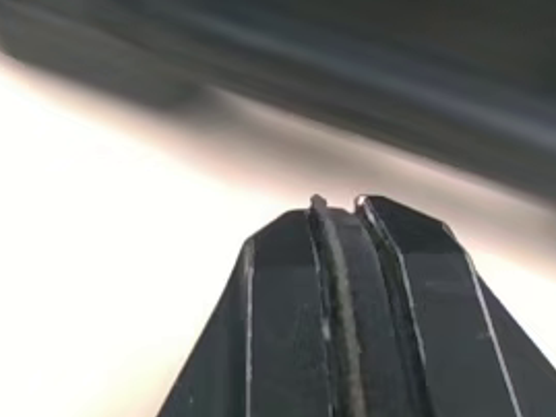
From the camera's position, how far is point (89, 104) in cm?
20.4

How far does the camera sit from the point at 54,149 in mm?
198

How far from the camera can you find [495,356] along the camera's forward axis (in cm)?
6.6

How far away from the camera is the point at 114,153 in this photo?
0.20 metres

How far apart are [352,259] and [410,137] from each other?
88 mm

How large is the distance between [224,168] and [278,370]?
13.0 cm

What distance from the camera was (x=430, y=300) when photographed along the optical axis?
0.07 metres

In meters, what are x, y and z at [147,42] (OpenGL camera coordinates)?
(-0.029, 0.037, -0.176)

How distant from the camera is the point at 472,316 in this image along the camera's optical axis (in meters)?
0.07

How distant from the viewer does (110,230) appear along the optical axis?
0.610ft

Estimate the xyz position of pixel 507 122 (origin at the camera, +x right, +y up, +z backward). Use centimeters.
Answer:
(4.3, 1.6, -15.0)

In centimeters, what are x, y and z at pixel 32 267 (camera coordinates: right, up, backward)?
(-5.5, -1.3, -18.2)

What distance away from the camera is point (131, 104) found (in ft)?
0.66

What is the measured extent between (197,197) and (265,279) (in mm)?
118

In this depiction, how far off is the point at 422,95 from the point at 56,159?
0.09 meters

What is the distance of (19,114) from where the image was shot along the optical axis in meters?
0.20
